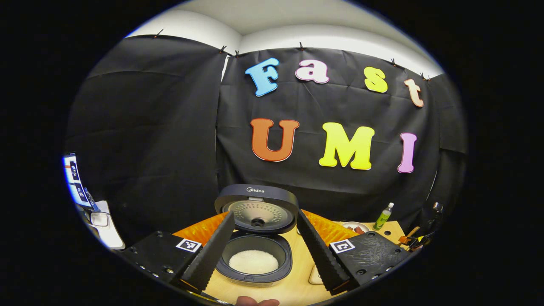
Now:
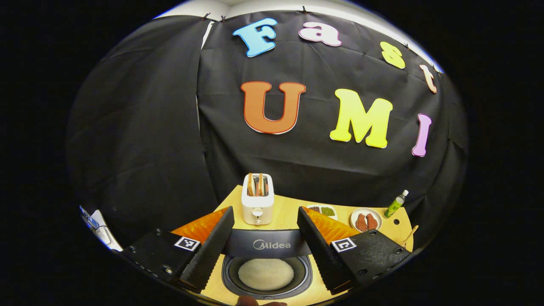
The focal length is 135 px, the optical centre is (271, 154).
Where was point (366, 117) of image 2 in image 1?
[350, 144]
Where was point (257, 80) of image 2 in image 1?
[263, 118]
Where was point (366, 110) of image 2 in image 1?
[349, 139]
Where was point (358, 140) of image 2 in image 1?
[343, 165]
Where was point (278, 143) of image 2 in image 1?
[277, 169]
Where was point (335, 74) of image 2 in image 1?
[322, 110]
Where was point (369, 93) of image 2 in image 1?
[352, 123]
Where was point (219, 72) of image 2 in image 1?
[234, 109]
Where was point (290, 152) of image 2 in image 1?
[286, 176]
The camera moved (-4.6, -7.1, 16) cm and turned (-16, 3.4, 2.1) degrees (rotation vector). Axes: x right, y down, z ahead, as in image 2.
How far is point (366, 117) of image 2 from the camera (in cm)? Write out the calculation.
Match in image 1: (350, 144)
Lens distortion: too large to triangulate
Depth ≈ 51.3 cm
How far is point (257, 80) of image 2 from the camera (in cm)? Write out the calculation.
Match in image 1: (263, 118)
Lens distortion: too large to triangulate
Depth ≈ 57.5 cm
